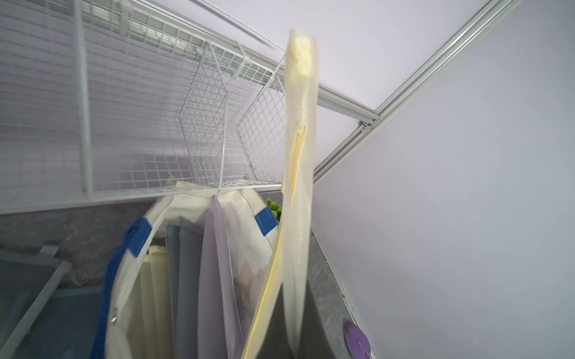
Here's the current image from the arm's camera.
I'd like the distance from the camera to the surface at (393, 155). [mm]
617 millimeters.
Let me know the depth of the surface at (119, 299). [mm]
211 millimeters.
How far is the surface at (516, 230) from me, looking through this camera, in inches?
18.0 inches.
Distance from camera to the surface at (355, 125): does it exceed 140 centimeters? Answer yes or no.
No.
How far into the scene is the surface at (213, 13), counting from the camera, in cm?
25.3 centimeters.
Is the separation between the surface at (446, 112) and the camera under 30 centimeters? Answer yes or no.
No.
